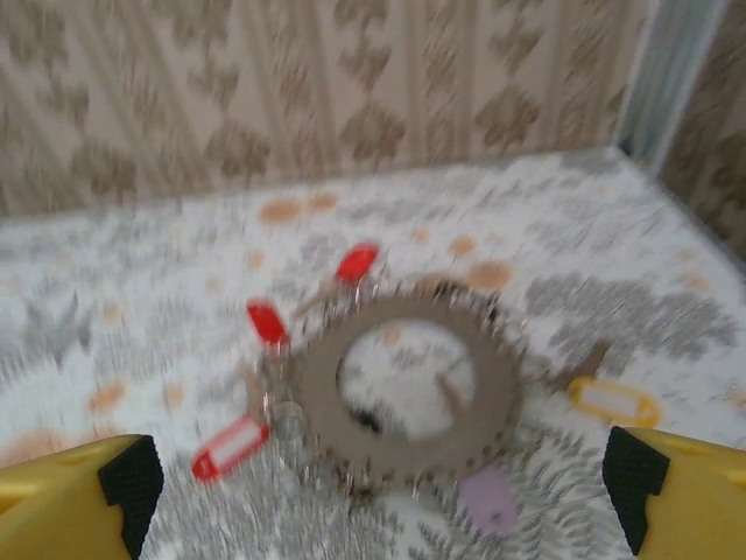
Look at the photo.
If a tool must reach the purple tag at column 485, row 492 from the side not facing the red tag at column 245, row 436, is that right or left, from the camera's view?

Right.

If the photo were a map with north at the top, would the purple tag at column 485, row 492 be north of the yellow-tagged key at column 623, row 405?

No.

Mirror the photo across its vertical centre line. From the purple tag at column 485, row 492, which way is the red tag at column 245, row 436 now, left or right?

Right.

Which way should the gripper move sideways to bump into the yellow-tagged key at column 623, row 405, right or left, from the camera's view?

Right.

If this photo were rotated a quarter turn anticlockwise, which part would the yellow-tagged key at column 623, row 405 end up in, bottom or top?

Top.

